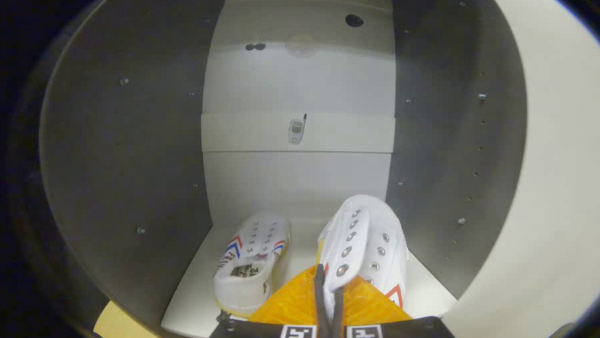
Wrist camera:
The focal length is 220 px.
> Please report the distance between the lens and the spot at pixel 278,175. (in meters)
0.381 m
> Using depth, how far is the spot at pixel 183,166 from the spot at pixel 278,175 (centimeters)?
16.6 cm
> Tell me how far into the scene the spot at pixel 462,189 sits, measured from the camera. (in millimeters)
189 mm
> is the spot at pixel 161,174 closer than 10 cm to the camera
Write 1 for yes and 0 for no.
0
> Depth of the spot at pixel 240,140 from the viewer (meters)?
0.361 m
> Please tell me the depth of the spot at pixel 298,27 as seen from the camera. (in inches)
12.8 in
